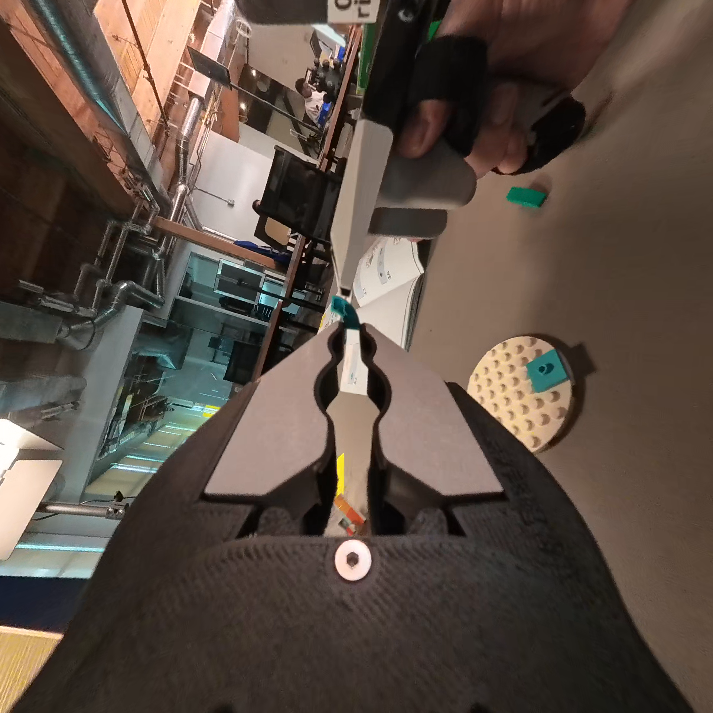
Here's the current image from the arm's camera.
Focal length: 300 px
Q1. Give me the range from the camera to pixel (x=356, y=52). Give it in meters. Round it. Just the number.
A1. 2.56

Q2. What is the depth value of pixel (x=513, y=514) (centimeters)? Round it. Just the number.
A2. 6

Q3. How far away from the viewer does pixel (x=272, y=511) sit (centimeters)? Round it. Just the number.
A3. 6

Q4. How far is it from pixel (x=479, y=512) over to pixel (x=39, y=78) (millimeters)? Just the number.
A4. 4064

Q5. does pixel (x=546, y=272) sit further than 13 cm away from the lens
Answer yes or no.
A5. Yes.

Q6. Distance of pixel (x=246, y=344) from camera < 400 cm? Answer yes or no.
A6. Yes.

